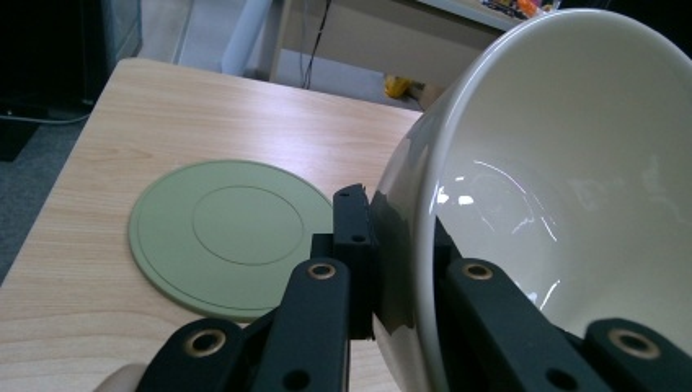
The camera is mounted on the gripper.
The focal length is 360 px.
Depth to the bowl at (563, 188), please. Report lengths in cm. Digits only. 16.3
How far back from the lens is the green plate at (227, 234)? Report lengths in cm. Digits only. 25.5
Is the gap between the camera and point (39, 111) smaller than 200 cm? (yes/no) Yes.
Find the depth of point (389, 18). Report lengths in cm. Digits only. 151.2
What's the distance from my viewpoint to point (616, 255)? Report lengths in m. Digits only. 0.158
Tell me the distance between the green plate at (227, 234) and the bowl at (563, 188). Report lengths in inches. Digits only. 8.3
